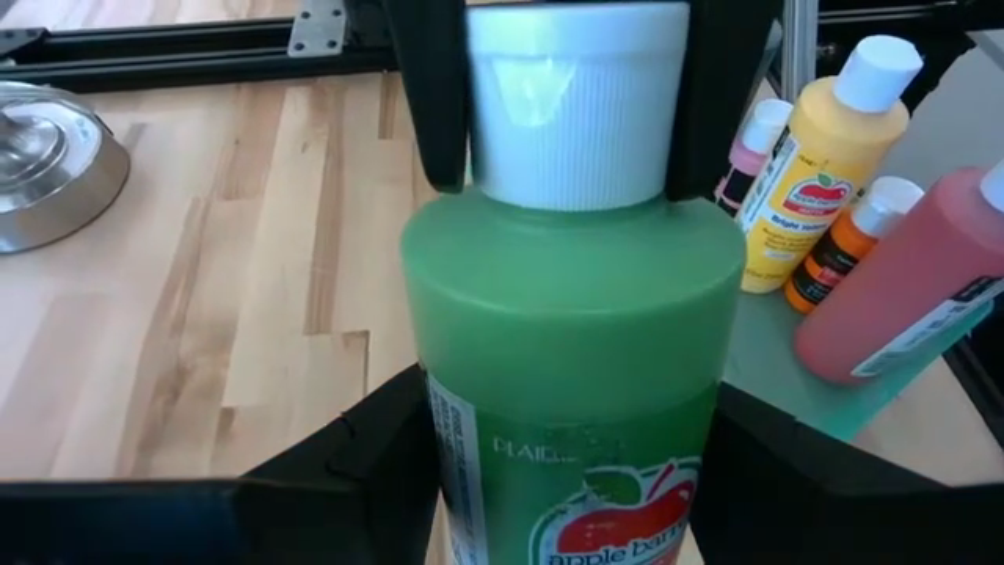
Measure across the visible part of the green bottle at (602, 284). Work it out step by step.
Actual size ≈ 4.1 cm
Opposite edges: (407, 284), (738, 284)
Size in the image = 738 - 407 = 331 px
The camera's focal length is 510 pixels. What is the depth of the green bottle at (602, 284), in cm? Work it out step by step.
Distance = focal length × actual size / size in the image = 510 × 4.1 / 331 = 6.3 cm
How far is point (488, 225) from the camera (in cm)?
6.5
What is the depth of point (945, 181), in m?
0.21
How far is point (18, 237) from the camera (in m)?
0.36
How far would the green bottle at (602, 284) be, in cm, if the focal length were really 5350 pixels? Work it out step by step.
Distance = focal length × actual size / size in the image = 5350 × 4.1 / 331 = 66.3 cm
